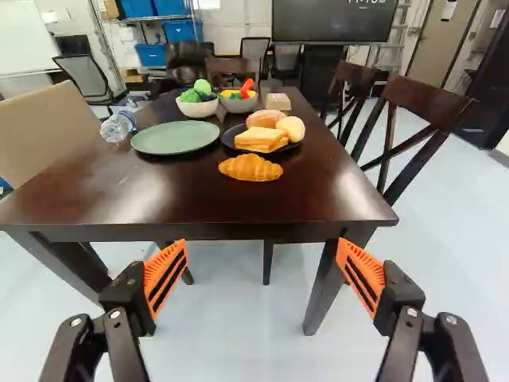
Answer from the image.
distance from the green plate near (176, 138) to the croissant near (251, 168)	32.3 cm
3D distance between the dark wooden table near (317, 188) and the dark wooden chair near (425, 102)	43.3 cm
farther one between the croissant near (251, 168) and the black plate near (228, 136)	the black plate
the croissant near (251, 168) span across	5.9 cm
